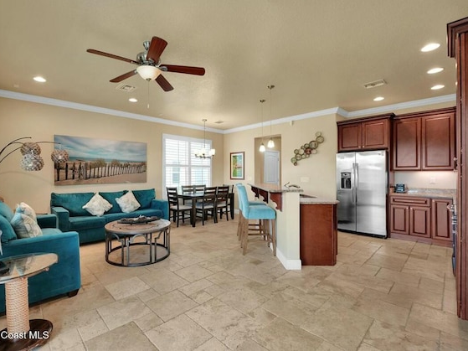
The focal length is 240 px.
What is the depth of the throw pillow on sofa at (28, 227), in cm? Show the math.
Edges: (11, 225), (39, 225)
True size ≈ 29.4 cm
Size in the image = 39 - 11 = 28 px
Distance = focal length × true size / size in the image = 240 × 29.4 / 28 = 252.0 cm
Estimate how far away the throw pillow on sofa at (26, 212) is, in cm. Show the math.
Edges: (15, 209), (37, 217)
True size ≈ 29.4 cm
Size in the image = √((37 - 15)² + (217 - 209)²) = 23 px
Distance = focal length × true size / size in the image = 240 × 29.4 / 23 = 306.8 cm
